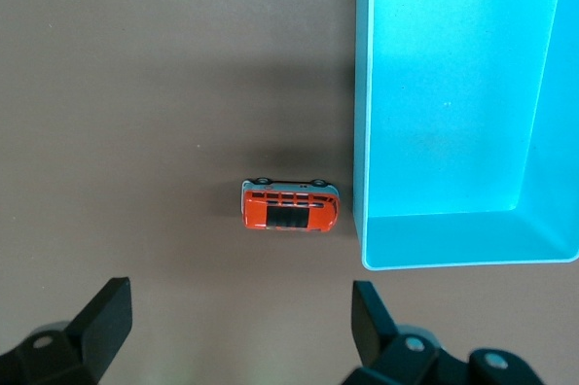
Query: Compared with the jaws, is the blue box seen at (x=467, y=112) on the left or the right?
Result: Pretty sure it's right.
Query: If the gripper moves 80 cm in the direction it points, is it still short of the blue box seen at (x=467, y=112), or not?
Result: no
